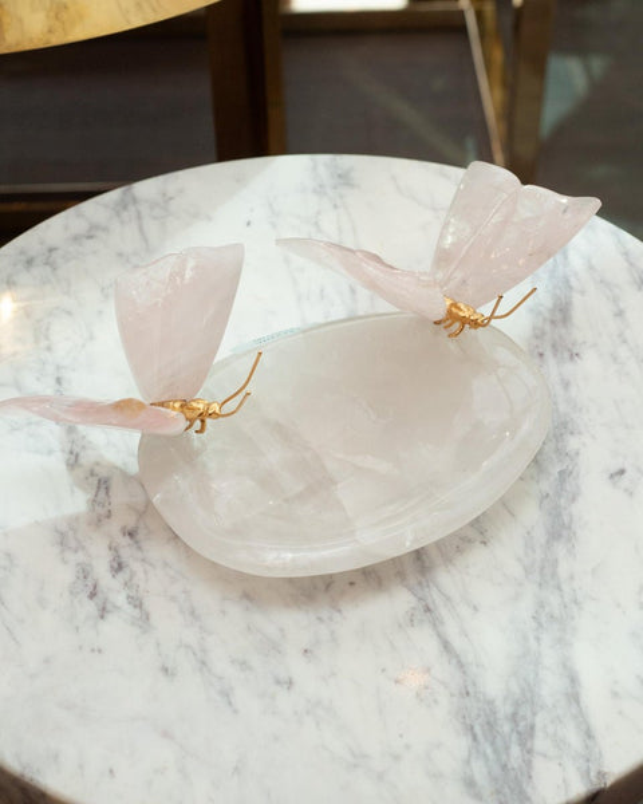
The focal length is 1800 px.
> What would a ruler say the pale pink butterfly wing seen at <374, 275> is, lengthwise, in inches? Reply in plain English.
The longest measurement of the pale pink butterfly wing seen at <374, 275> is around 4.4 in.
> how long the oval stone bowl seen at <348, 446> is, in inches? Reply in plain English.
Based on the photo, the length of the oval stone bowl seen at <348, 446> is estimated at 9.9 in.
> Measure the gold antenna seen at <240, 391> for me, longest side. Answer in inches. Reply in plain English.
A ruler laid along the gold antenna seen at <240, 391> would read about 1.8 in.
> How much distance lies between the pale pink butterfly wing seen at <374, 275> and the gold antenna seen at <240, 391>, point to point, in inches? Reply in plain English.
A straight line from the pale pink butterfly wing seen at <374, 275> to the gold antenna seen at <240, 391> would be 4.4 in long.
